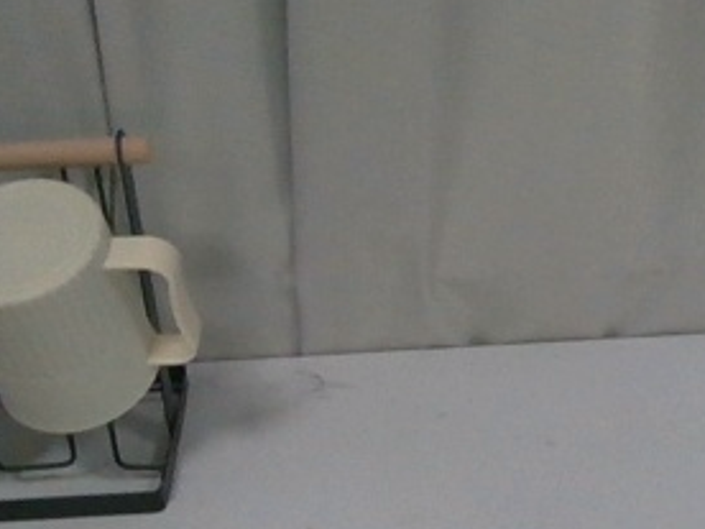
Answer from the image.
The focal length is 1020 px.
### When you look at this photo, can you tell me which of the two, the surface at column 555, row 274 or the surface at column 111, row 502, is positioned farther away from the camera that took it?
the surface at column 555, row 274

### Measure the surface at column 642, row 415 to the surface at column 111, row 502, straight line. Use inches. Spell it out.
twelve inches

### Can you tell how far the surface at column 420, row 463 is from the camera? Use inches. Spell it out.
twenty-two inches

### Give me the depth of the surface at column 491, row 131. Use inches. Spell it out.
twenty-three inches

